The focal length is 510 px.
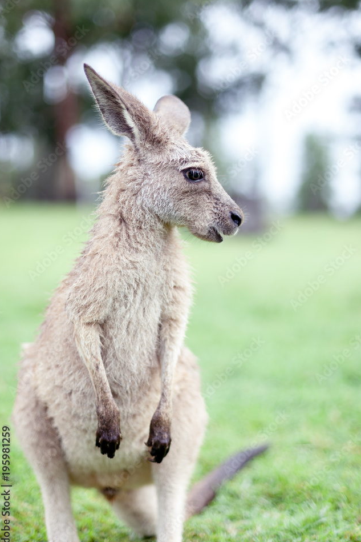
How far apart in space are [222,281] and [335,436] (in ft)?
14.3

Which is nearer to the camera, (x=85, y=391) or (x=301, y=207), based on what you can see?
(x=85, y=391)

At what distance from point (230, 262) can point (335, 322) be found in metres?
3.18

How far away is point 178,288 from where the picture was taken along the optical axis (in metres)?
2.21

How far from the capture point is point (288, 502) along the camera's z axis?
116 inches

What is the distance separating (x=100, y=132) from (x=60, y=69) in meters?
2.30

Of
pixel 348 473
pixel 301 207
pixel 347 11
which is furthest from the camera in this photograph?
pixel 301 207

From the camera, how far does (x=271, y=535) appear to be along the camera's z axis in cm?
239

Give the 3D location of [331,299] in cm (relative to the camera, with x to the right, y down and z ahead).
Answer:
(215, 41, 733)

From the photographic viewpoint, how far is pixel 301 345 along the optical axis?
221 inches

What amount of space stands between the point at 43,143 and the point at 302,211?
12.0 metres

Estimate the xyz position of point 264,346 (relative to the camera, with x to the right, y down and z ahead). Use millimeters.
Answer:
(915, 822, 5604)

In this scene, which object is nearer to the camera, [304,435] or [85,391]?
[85,391]

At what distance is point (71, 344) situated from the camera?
2.16 m

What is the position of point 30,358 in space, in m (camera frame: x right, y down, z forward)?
(-0.71, 0.42, 2.44)

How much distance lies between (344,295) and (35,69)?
13.9 meters

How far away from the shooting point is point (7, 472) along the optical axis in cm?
270

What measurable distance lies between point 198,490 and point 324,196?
23.0m

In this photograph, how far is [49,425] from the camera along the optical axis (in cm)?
221

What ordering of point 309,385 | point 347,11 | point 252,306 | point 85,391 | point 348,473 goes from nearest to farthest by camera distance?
point 85,391 < point 348,473 < point 309,385 < point 252,306 < point 347,11

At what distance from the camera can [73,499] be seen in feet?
10.0

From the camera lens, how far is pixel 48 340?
2.29 m
